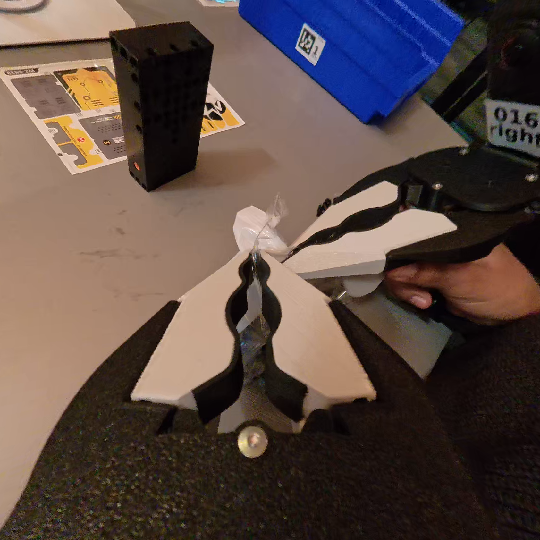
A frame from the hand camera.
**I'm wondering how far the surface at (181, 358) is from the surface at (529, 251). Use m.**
1.376 meters

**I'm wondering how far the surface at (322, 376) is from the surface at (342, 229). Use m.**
0.119 meters

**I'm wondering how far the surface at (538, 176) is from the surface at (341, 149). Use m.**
0.237 meters

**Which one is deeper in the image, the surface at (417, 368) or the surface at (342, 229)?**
The surface at (417, 368)

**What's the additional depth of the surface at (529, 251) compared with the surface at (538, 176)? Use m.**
0.876 meters

